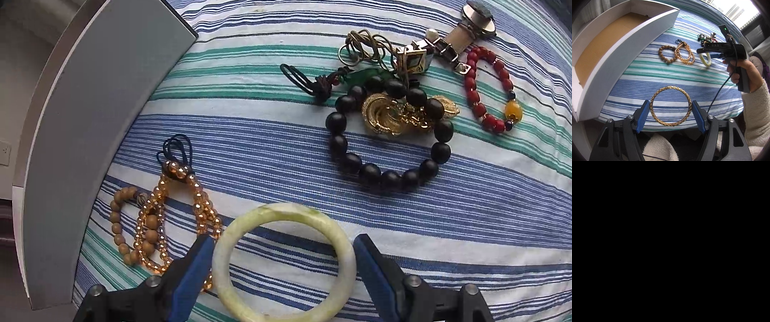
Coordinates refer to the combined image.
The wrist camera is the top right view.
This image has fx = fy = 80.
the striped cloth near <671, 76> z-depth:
0.23 meters.
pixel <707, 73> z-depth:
0.27 meters.
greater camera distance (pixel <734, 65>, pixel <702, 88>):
Pixel <702, 88>.
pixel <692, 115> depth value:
0.21 meters.
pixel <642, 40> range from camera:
0.18 meters.
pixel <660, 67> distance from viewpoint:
0.22 meters.
